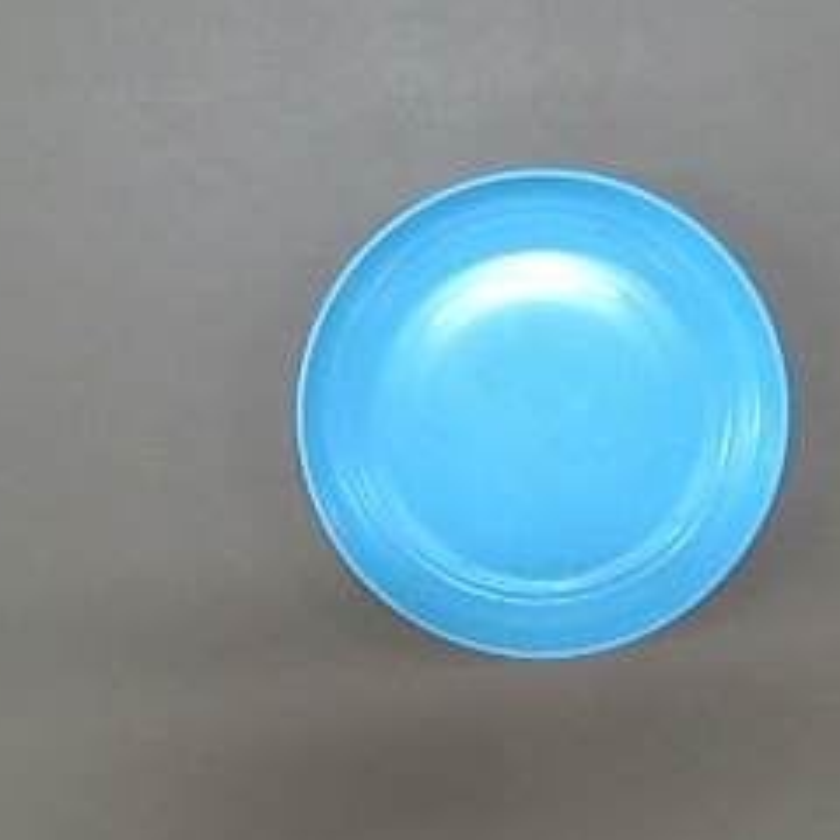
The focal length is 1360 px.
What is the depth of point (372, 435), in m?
0.56
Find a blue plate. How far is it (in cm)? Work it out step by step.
Pixel: (544, 386)
Endpoints: (299, 414), (789, 414)
Size in the image = 789 - 299 = 490 px
Real size ≈ 19.7 cm
Distance from the camera = focal length × real size / size in the image = 1360 × 19.7 / 490 = 54.7 cm
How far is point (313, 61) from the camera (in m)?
0.55
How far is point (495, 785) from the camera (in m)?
0.59
